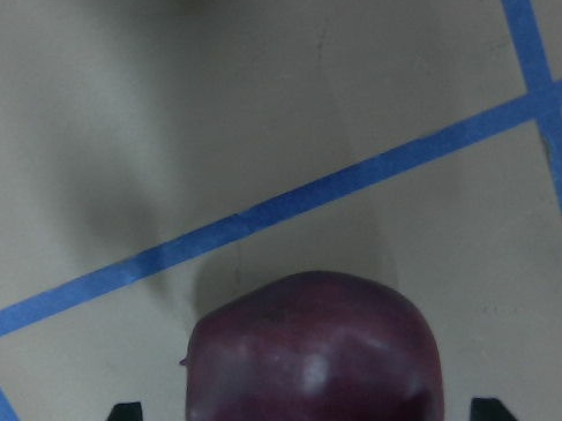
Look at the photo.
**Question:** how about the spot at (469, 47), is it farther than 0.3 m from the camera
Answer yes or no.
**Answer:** no

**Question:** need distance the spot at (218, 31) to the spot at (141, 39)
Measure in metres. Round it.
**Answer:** It's about 0.03 m.

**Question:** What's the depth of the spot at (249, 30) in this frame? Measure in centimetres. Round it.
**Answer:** It's roughly 18 cm from the lens.

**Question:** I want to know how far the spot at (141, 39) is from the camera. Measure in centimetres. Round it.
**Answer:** Around 18 cm.

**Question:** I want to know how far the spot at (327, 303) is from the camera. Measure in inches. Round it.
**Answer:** Around 6 in.

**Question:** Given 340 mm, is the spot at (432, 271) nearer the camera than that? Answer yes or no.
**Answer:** yes

